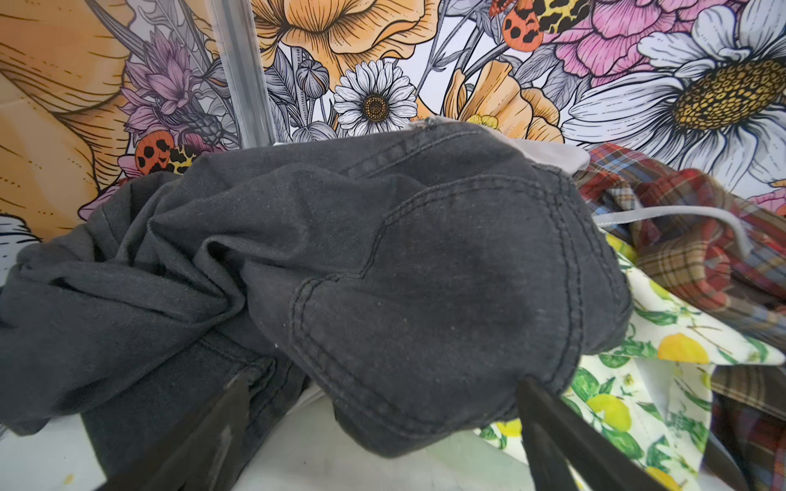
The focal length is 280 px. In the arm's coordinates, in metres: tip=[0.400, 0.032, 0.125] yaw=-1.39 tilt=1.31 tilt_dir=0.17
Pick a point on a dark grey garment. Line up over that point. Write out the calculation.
Dark grey garment: pixel (413, 256)
Where the gripper would land: (380, 399)
Error right in the image ≈ 0.014 m
Error up in the image ≈ 0.054 m
Image right, in the arm's axes = (cos(yaw), sin(yaw)) = (cos(-1.39), sin(-1.39)) = (0.180, -0.984)
Image up, in the arm's axes = (-sin(yaw), cos(yaw)) = (0.984, 0.180)
Move = error right * image right + error up * image up = 0.014 * (0.180, -0.984) + 0.054 * (0.984, 0.180) = (0.056, -0.004) m
Target = tip + move = (0.400, 0.032) + (0.056, -0.004) = (0.456, 0.028) m
Length of the move = sqrt(0.056^2 + (-0.004)^2) = 0.056 m
Lined up already (within 0.02 m)? 0.056 >= 0.02, so no
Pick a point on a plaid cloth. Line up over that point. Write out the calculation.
Plaid cloth: pixel (692, 260)
Where the gripper would land: (380, 399)
Error right in the image ≈ 0.194 m
Error up in the image ≈ 0.080 m
Image right, in the arm's axes = (cos(yaw), sin(yaw)) = (cos(-1.39), sin(-1.39)) = (0.180, -0.984)
Image up, in the arm's axes = (-sin(yaw), cos(yaw)) = (0.984, 0.180)
Move = error right * image right + error up * image up = 0.194 * (0.180, -0.984) + 0.080 * (0.984, 0.180) = (0.114, -0.176) m
Target = tip + move = (0.400, 0.032) + (0.114, -0.176) = (0.514, -0.144) m
Length of the move = sqrt(0.114^2 + (-0.176)^2) = 0.210 m
Lined up already (within 0.02 m)? 0.210 >= 0.02, so no
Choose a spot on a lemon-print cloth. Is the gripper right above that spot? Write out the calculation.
Lemon-print cloth: pixel (659, 433)
Where the gripper would land: (380, 399)
Error right in the image ≈ 0.186 m
Error up in the image ≈ 0.017 m (measured parallel to the ground, though from here the point appears below the landing spot)
Image right, in the arm's axes = (cos(yaw), sin(yaw)) = (cos(-1.39), sin(-1.39)) = (0.180, -0.984)
Image up, in the arm's axes = (-sin(yaw), cos(yaw)) = (0.984, 0.180)
Move = error right * image right + error up * image up = 0.186 * (0.180, -0.984) + 0.017 * (0.984, 0.180) = (0.050, -0.180) m
Target = tip + move = (0.400, 0.032) + (0.050, -0.180) = (0.450, -0.148) m
Length of the move = sqrt(0.050^2 + (-0.180)^2) = 0.187 m
Lined up (within 0.02 m)? 0.187 >= 0.02, so no
